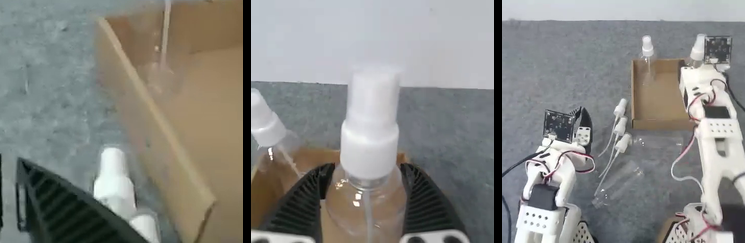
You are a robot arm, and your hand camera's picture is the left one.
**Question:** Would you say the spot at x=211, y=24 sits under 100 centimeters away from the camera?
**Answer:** yes

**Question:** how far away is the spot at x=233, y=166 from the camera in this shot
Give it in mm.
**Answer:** 354 millimeters

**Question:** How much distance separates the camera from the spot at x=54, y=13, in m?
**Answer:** 0.484 meters

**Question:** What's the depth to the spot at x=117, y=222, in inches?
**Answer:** 4.1 inches

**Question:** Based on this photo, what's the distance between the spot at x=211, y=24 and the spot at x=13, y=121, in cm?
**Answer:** 18.4 centimeters

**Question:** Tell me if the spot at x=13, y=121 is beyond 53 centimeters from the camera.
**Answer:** no

